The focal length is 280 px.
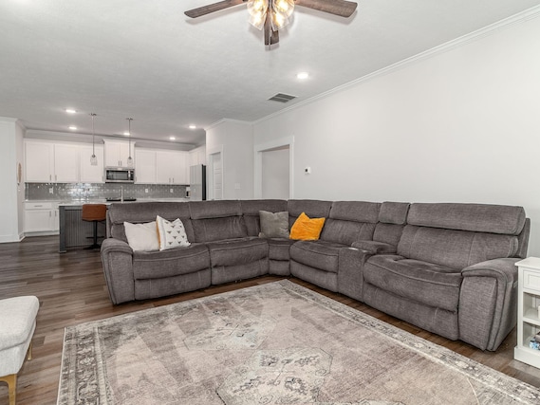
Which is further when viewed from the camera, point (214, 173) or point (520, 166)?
point (214, 173)

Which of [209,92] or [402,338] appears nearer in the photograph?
[402,338]

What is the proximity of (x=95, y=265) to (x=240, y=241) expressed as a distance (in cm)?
244

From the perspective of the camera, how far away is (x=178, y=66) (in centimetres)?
355

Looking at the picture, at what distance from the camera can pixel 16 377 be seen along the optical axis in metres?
1.58

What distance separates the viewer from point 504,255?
2304 millimetres

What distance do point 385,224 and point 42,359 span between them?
3.33m

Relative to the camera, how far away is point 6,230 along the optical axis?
6.04 m

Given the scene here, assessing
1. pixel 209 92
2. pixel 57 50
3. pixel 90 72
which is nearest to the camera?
pixel 57 50

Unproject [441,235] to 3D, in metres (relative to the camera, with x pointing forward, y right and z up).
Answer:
(2.73, 1.64, -0.32)

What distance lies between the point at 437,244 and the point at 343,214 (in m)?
1.27

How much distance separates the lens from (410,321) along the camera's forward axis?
2.37 m

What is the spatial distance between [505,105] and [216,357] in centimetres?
334

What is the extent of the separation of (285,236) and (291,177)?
1.59 meters

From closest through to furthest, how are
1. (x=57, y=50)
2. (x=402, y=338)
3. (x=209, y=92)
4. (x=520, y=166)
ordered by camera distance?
(x=402, y=338)
(x=520, y=166)
(x=57, y=50)
(x=209, y=92)

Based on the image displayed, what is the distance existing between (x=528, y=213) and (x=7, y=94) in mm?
7097

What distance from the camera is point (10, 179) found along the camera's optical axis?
6.05m

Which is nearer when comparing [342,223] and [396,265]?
[396,265]

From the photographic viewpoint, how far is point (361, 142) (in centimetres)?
412

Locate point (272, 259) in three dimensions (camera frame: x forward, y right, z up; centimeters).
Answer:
(376, 4, -76)

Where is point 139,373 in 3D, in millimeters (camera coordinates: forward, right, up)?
(1723, -806, -1050)

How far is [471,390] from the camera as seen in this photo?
160 centimetres

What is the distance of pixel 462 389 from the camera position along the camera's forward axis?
1.61 metres
